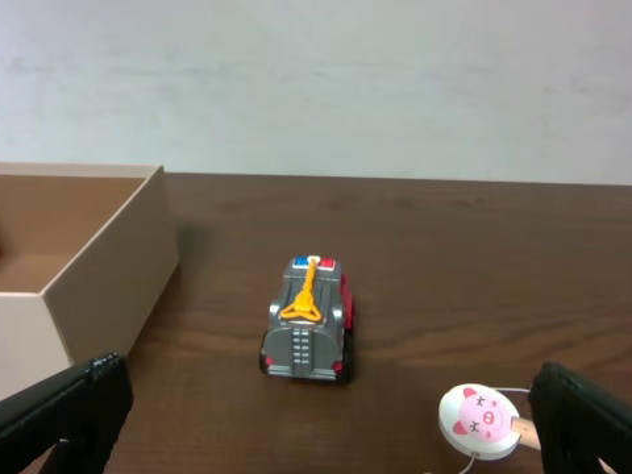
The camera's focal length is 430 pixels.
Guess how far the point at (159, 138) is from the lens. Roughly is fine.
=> 60 cm.
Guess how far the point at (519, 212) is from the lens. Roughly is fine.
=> 53 cm.
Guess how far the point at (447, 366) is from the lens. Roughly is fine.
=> 32 cm.
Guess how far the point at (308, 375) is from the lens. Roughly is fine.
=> 30 cm.
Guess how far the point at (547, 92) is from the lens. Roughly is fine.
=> 55 cm.
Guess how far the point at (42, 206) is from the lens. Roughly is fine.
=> 41 cm.
